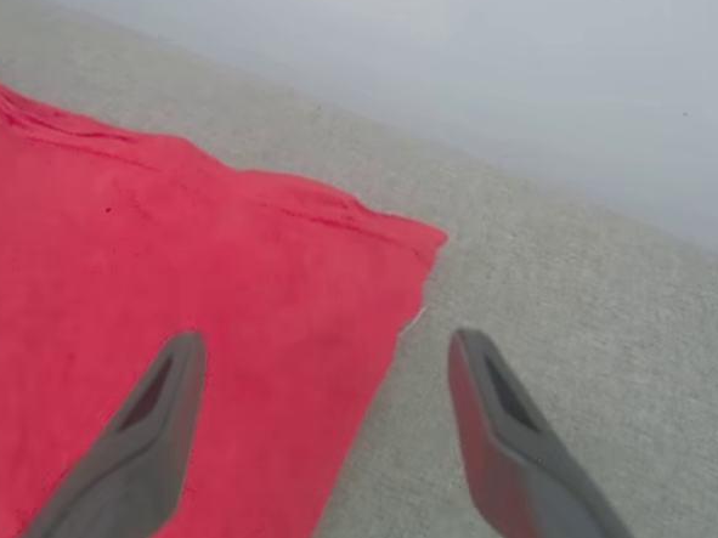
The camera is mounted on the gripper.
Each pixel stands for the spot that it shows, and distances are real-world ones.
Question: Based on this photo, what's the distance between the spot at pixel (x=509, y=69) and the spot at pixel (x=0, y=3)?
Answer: 0.311m

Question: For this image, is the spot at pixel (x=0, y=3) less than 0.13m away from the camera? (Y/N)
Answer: N

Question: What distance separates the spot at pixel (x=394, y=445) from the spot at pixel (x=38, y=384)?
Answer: 0.131m

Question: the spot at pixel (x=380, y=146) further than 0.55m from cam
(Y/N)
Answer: N

